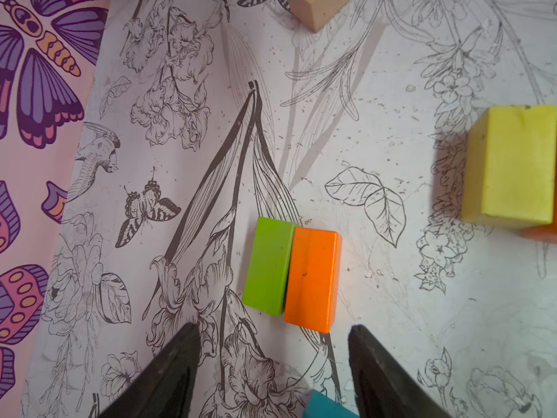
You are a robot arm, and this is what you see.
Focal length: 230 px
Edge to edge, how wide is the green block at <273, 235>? 3.0 cm
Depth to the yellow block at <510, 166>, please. 12.5 cm
